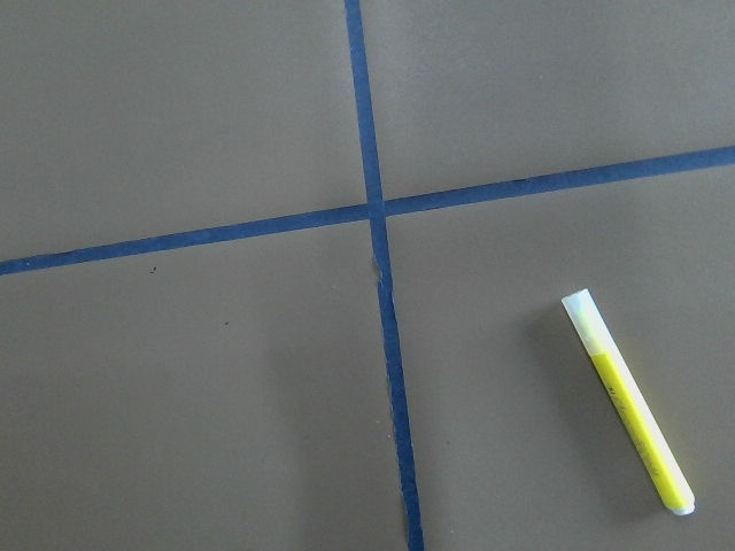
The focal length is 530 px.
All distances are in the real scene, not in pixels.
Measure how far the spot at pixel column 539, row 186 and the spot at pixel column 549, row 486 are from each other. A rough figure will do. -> 177 millimetres
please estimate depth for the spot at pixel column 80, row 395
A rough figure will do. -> 375 millimetres
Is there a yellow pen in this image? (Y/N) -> Y
